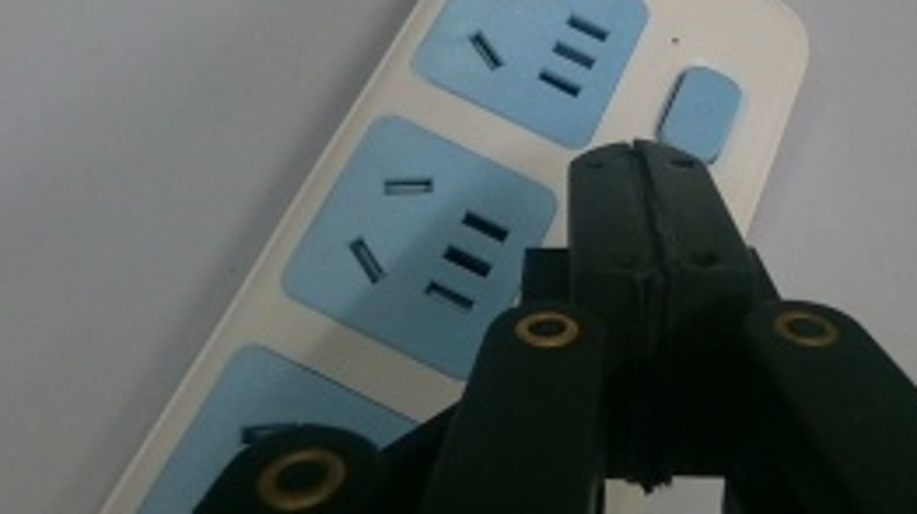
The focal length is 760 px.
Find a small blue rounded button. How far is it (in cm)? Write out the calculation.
Position in the image: (701, 113)
Opposite edges: (673, 98), (732, 128)
Size in the image = sqrt((732 - 673)**2 + (128 - 98)**2) = 66 px
Actual size ~ 1.2 cm
Depth = focal length * actual size / size in the image = 760 * 1.2 / 66 = 13.8 cm
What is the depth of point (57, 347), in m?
0.135
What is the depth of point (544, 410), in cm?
5.9
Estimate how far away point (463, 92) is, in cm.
13.2
